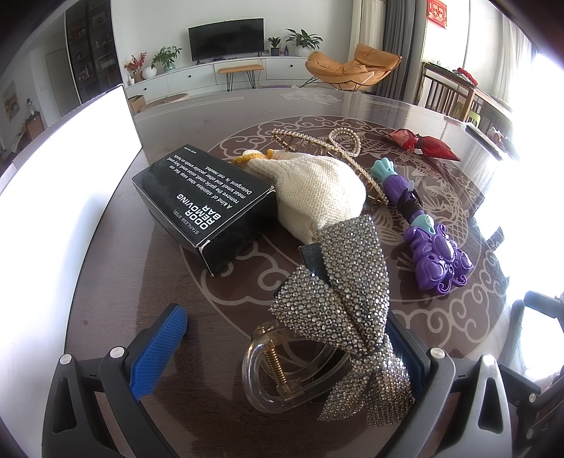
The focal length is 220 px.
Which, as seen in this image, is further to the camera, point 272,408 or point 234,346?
point 234,346

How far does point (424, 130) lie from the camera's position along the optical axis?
0.295 m

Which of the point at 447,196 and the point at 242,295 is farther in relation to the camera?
the point at 447,196

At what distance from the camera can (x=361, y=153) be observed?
0.220 metres

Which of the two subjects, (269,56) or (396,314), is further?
(269,56)

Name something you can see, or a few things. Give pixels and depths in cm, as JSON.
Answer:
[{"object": "black odor-removing bar box", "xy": [208, 200], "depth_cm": 12.9}]

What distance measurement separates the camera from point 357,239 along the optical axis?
7.7cm

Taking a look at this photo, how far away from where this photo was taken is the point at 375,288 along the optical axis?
2.73 inches

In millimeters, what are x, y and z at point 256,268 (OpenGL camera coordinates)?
(-13, -17, -139)

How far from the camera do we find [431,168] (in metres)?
0.212

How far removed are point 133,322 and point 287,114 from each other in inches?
12.50

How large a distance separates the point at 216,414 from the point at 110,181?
0.223 meters

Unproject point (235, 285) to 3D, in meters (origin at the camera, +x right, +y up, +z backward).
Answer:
(-0.026, -0.026, -0.132)

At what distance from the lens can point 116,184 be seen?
0.182 metres

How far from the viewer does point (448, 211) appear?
169 millimetres

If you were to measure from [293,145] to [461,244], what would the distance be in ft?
0.664

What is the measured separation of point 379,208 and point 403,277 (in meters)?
0.065

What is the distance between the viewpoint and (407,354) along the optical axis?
6.5cm
